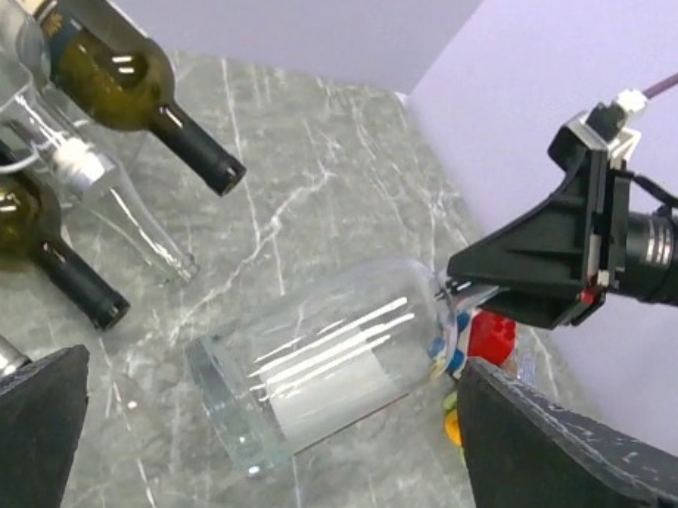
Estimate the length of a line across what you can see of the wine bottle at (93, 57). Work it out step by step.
Actual size ≈ 6.8 cm
Endpoints: (64, 90), (128, 21)
Size in pixels = √((128 - 64)² + (90 - 21)²) = 94 px
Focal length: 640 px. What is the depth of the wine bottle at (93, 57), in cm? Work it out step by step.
Depth = focal length × actual size / size in pixels = 640 × 6.8 / 94 = 46.3 cm
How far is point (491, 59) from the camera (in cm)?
93.5
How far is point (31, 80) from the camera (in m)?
0.413
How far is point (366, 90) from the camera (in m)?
0.987
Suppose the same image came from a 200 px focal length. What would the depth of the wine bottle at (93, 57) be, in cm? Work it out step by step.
Depth = focal length × actual size / size in pixels = 200 × 6.8 / 94 = 14.5 cm
